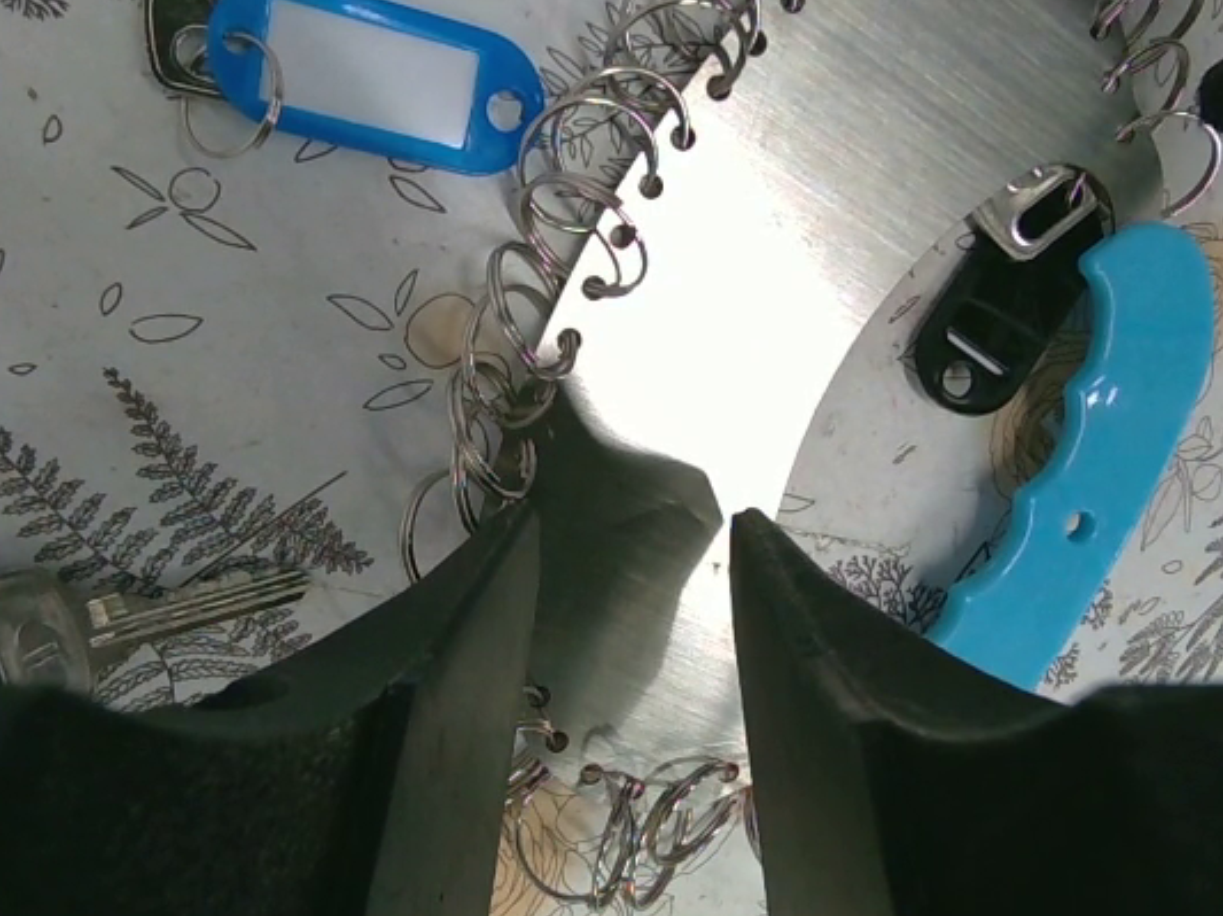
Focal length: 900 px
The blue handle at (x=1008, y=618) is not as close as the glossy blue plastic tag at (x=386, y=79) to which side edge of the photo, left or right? left
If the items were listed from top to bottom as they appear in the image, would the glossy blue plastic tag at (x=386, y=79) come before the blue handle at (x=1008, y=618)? yes
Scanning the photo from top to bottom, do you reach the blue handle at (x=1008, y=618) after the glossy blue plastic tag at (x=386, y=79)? yes
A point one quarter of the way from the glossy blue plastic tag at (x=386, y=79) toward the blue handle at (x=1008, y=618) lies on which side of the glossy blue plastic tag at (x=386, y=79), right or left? right
